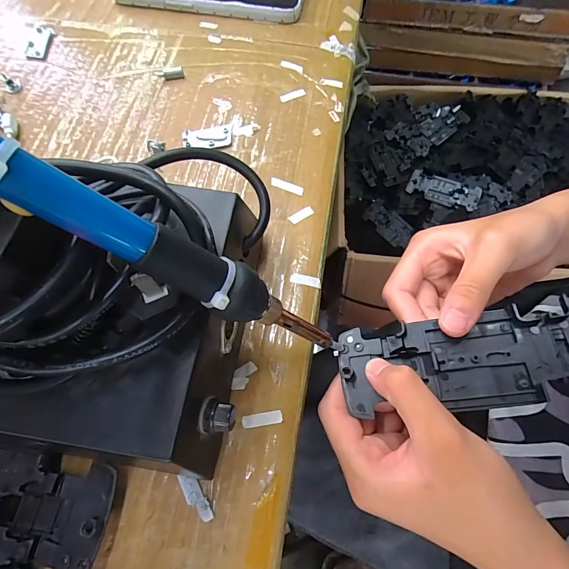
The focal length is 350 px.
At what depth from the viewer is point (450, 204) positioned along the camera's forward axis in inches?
25.70

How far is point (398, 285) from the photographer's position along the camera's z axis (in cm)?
21.0

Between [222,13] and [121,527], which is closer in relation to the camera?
[121,527]

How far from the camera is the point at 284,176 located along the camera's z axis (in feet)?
0.788

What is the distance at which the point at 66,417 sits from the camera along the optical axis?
134 mm

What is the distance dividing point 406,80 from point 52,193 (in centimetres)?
93.8

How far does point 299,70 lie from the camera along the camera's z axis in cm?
27.6

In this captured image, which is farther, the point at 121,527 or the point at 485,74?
the point at 485,74

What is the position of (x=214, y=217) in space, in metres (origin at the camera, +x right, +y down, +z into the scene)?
(-0.033, -0.032, 0.167)

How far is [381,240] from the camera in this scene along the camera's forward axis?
0.663 metres

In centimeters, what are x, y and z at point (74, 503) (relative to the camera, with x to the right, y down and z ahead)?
(-9.3, 9.7, 15.5)

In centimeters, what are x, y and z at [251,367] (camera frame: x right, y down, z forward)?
(-1.8, 4.5, 19.1)

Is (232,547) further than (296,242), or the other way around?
(296,242)

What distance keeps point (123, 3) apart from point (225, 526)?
0.399 meters

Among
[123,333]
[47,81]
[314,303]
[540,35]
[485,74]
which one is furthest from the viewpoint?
[485,74]

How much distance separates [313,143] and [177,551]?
0.250 m

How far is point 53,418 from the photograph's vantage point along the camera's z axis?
0.133 metres

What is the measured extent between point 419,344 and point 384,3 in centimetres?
82.1

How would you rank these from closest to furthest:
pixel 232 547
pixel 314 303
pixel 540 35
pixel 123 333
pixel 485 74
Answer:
pixel 123 333, pixel 232 547, pixel 314 303, pixel 540 35, pixel 485 74

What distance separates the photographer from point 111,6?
1.004ft

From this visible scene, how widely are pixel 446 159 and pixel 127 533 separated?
73.2cm

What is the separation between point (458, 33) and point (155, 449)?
94.9 cm

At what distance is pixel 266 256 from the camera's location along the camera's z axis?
21.9 cm
